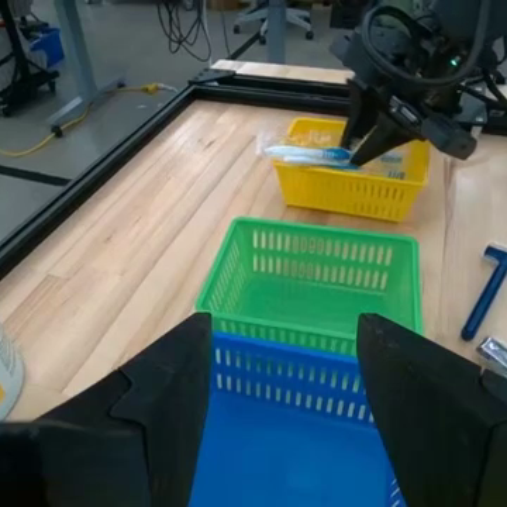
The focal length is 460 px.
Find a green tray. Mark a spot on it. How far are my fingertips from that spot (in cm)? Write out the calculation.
Where the fingertips would meet: at (288, 337), depth ~ 11.0 cm
Green tray: at (300, 276), depth ~ 40.6 cm
Forward = object depth - fingertip depth = 40.6 - 11.0 = 29.6 cm
Right of the fingertips ~ 3.9 cm
Down from the fingertips ~ -0.2 cm
Distance = sqrt(forward**2 + right**2 + down**2) = sqrt(29.6**2 + 3.9**2 + (-0.2)**2) = 29.9 cm
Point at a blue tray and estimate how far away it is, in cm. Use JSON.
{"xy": [290, 452], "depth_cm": 29.2}
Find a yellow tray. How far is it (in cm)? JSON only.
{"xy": [337, 190], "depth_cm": 45.9}
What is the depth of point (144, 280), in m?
0.422
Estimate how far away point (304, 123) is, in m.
0.536
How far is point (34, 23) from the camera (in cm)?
300.8
